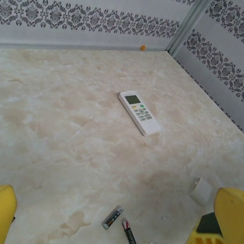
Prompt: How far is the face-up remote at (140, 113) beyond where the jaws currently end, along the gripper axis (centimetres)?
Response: 37.6

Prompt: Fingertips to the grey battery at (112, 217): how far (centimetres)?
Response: 24.8

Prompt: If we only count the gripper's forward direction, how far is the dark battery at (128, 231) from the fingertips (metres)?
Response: 0.136

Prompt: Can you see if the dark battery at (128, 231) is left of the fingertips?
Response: No

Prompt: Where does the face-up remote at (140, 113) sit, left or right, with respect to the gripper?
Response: right

